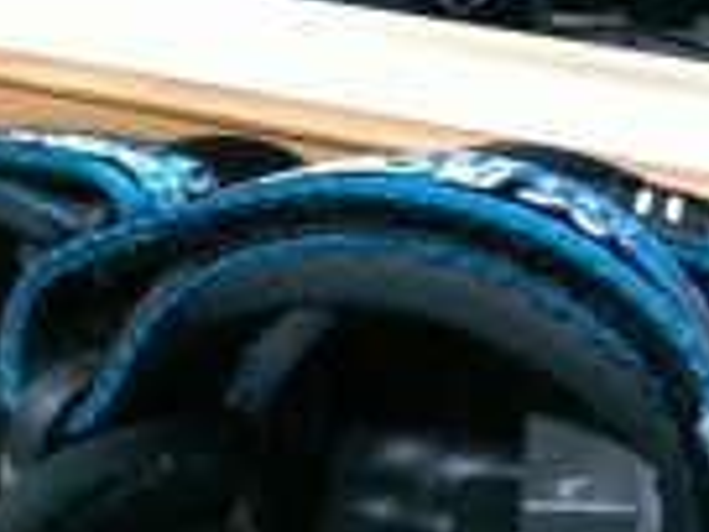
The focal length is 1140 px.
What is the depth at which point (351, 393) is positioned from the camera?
0.427 ft

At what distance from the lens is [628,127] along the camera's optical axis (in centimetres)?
39.7

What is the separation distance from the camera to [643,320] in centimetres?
8.8

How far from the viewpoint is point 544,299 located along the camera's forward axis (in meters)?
0.091

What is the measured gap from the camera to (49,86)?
0.422 metres

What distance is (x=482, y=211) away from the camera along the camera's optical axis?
0.096 m

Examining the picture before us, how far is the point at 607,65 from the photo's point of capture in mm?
454

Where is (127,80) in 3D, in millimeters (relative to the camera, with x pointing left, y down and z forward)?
(76, -64, 422)

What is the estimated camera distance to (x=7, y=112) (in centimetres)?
40.8

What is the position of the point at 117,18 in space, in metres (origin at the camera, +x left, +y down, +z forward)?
(0.097, -0.105, 0.517)

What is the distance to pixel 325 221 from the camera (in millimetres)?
100

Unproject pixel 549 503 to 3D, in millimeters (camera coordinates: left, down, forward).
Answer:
(-13, 16, 75)

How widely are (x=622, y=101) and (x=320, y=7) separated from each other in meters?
0.163

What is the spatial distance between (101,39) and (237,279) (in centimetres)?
41.9
